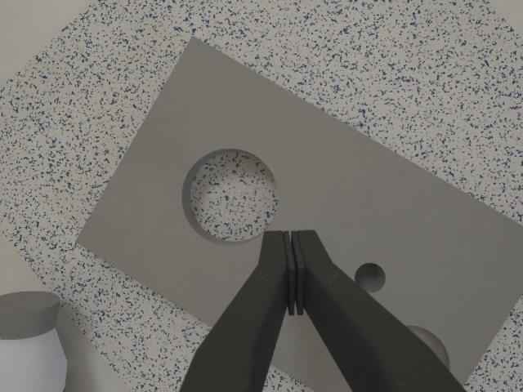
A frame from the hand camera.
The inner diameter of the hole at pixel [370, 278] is 0.015 m.
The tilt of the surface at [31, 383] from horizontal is 56 deg.
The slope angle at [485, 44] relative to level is 0 deg.
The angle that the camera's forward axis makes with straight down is 4 deg.
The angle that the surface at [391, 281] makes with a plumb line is 90 deg.
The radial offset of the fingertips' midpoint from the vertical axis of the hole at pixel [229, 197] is 0.036 m.
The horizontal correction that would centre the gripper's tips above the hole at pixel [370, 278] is 0.044 m.
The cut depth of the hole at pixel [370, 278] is 0.013 m.
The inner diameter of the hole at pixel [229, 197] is 0.049 m.
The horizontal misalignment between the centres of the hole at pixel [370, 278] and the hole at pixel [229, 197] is 0.080 m.
